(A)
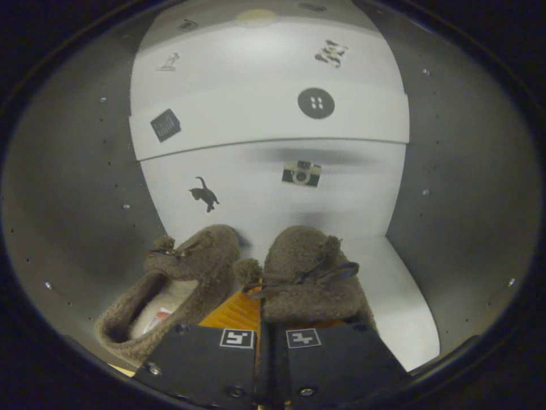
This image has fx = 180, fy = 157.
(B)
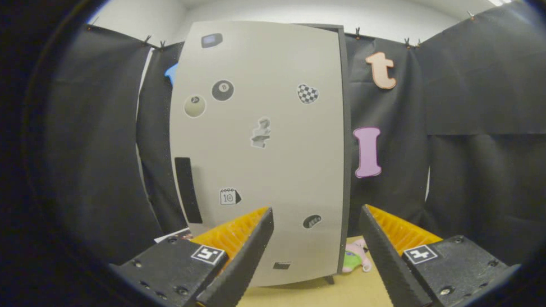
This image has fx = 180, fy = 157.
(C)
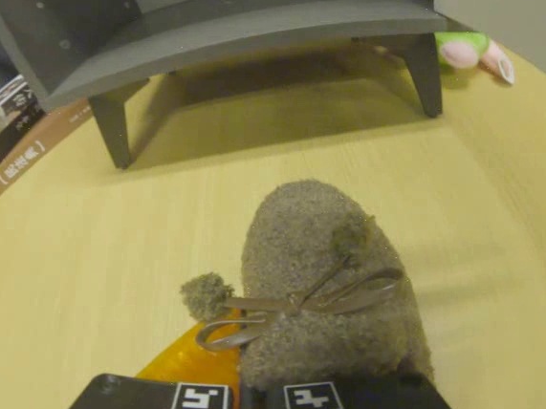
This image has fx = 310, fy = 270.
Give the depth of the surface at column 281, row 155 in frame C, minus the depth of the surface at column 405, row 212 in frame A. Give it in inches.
4 inches
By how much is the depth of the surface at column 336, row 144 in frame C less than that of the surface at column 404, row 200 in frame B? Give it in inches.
22 inches
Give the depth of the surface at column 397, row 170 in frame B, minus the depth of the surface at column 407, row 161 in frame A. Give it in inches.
27 inches
